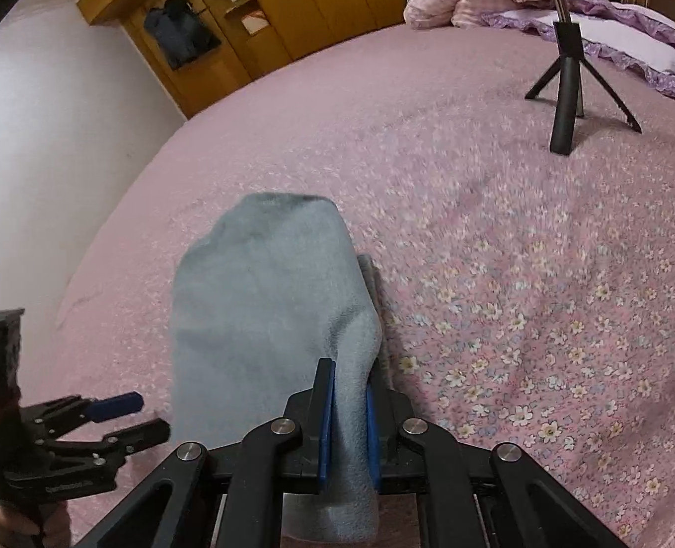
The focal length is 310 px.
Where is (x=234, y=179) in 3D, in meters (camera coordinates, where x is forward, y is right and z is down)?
(0.406, -0.148, -0.135)

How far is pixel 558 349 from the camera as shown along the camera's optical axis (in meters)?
0.127

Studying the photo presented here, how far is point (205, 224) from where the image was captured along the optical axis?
354mm

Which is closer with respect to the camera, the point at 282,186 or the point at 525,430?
the point at 525,430

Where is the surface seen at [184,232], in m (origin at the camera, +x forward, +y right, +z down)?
(0.369, -0.204, -0.057)

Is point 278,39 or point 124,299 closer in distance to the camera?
point 124,299

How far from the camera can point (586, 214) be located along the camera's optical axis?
170 millimetres

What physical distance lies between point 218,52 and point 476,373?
2880 millimetres

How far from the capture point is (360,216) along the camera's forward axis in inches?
9.74

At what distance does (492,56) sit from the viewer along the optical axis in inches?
16.65

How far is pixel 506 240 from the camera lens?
18.1 cm

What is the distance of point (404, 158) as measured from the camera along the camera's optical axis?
11.22 inches

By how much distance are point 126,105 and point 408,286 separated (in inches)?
102.05

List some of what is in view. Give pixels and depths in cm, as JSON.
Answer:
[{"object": "pants", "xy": [271, 323], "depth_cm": 15.4}, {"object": "tripod", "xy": [569, 90], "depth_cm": 20.3}]

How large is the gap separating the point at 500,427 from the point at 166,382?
9.82 inches

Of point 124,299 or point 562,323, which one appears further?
point 124,299

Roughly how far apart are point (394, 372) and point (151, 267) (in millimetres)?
349

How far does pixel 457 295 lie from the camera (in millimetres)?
171
